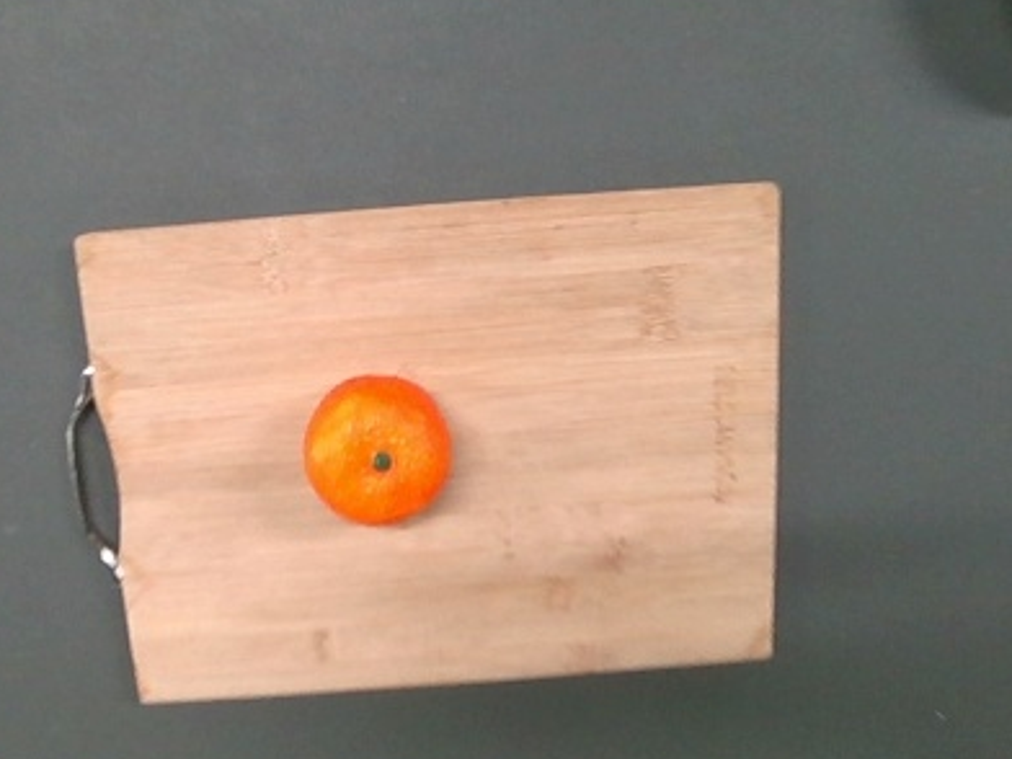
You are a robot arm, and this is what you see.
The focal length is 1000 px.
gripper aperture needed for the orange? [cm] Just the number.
6.5
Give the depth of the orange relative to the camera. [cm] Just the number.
43.5
